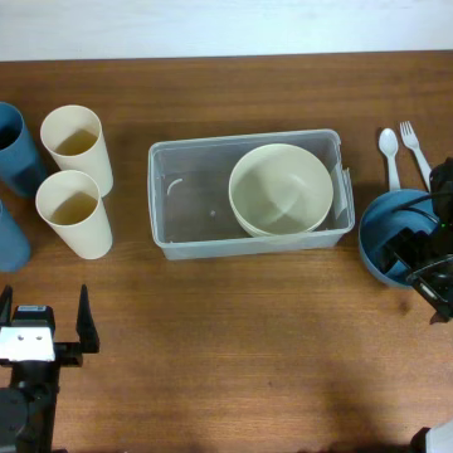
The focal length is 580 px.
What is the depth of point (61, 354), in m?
0.696
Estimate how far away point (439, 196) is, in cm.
69.8
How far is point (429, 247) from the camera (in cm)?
76.5
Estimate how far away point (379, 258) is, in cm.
85.3
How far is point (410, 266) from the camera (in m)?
0.805
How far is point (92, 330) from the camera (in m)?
0.708
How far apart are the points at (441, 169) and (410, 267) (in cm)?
14.1
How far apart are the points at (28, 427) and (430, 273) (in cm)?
54.2
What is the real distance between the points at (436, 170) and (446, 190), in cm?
11.8
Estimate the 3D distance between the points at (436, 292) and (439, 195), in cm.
15.7
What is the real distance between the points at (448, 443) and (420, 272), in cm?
23.7
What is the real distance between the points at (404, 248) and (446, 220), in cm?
13.0
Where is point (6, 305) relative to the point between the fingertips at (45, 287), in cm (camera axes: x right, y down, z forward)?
-4.9, 2.2, -0.8
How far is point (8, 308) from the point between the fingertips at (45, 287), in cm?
5.5
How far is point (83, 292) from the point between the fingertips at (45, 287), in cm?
5.5
